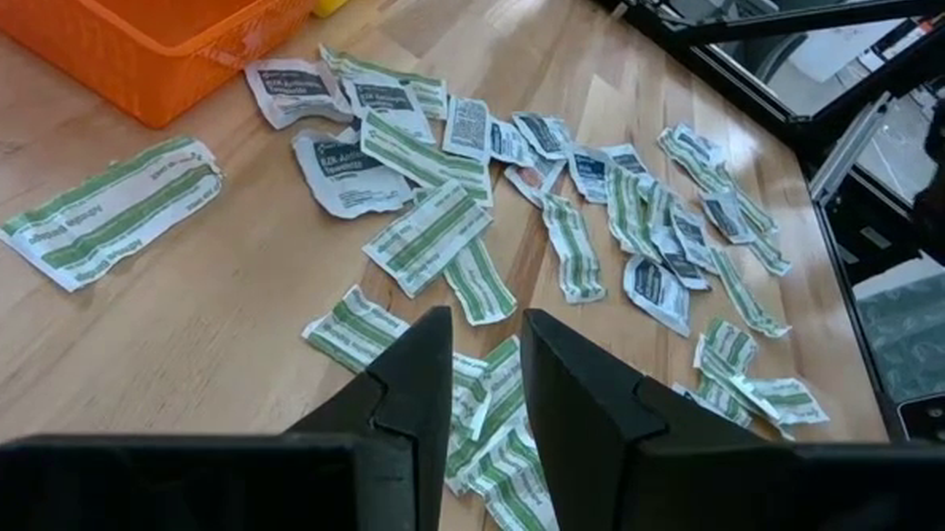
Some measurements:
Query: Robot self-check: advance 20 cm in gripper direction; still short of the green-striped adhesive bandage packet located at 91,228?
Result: no
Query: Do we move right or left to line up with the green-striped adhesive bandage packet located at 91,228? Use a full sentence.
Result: Relative to the gripper, the green-striped adhesive bandage packet located at 91,228 is on the left.
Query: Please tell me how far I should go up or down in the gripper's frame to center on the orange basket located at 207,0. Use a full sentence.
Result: The TCP, moving up or down in the gripper's frame to center on the orange basket located at 207,0, needs to go 90 mm up.
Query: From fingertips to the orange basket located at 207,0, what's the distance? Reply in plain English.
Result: Straight-line range from the fingertips to the orange basket located at 207,0: 286 mm.
